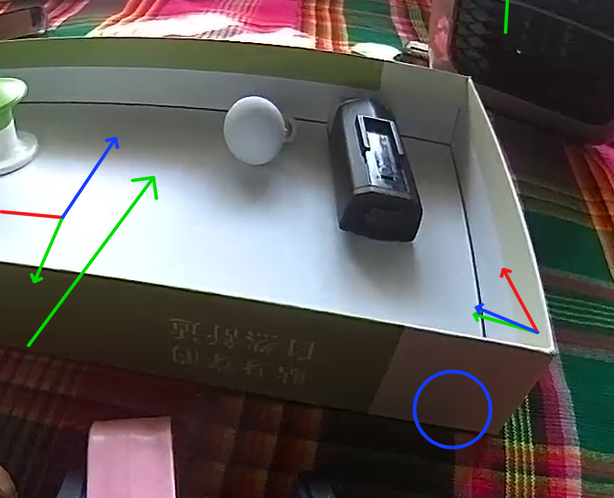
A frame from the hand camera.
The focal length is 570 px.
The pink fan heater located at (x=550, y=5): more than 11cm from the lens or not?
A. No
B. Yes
B.
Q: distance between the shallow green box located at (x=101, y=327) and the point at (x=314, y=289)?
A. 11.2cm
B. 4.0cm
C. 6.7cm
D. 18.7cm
C.
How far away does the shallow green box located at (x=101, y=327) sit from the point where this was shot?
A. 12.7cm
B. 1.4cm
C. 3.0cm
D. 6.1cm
A.
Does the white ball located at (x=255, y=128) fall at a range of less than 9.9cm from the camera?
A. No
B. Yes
A.
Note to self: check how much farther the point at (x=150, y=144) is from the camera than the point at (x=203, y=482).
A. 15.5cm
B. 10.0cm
B.
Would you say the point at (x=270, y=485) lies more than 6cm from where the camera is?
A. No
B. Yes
B.
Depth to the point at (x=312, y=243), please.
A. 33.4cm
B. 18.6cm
B.
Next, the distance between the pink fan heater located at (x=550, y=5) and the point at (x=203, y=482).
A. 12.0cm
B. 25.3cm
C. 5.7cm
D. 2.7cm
B.
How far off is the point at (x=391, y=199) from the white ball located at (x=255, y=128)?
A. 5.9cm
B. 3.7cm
A.
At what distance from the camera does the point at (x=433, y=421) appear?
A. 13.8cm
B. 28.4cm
A.
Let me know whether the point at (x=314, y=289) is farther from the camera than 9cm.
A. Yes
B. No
A.
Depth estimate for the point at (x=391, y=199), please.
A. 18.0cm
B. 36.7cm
A.
